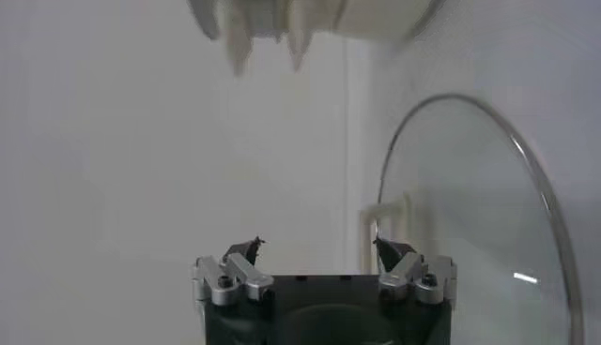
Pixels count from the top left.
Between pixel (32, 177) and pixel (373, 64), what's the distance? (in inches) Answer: 25.6 inches.
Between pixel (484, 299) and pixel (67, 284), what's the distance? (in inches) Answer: 27.3 inches.
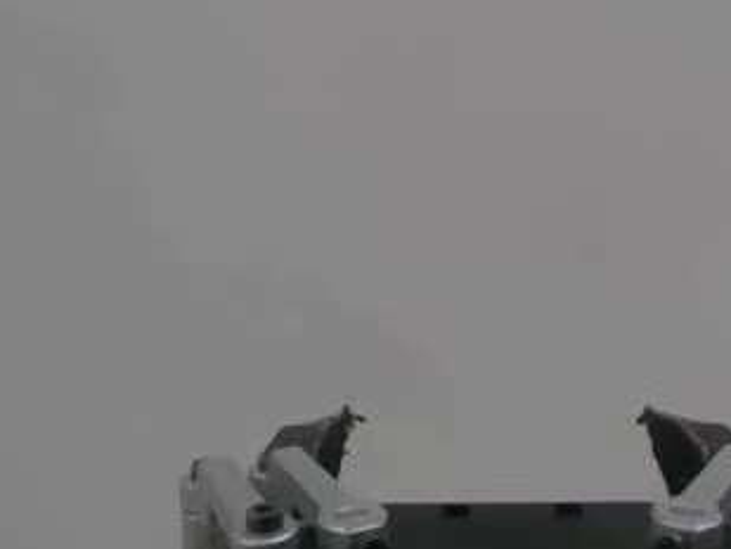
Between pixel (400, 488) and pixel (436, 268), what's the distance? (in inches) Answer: 6.0 inches.
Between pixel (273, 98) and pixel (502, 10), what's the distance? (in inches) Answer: 6.9 inches.
